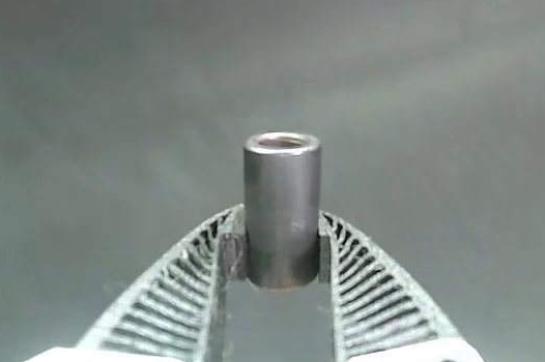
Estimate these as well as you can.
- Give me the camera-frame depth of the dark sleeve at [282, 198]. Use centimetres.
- Roughly 11.7 cm.
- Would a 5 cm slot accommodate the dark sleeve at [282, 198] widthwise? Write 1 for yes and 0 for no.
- 1
